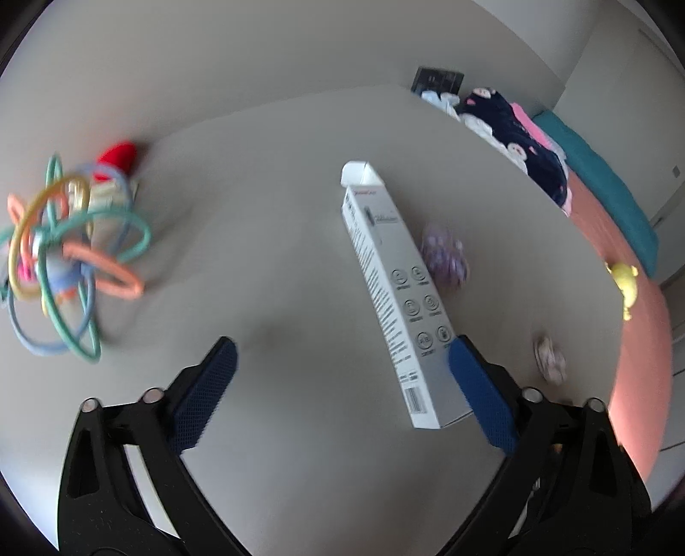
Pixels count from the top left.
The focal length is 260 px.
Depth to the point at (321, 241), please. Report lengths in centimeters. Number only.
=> 16.5
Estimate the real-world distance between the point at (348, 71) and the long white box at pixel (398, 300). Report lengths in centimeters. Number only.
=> 32.4
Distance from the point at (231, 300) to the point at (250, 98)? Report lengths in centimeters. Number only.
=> 23.3
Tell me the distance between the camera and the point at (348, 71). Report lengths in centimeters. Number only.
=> 27.8
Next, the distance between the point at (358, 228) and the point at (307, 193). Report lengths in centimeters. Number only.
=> 5.6
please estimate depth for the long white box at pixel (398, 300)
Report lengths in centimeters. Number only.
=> 12.4
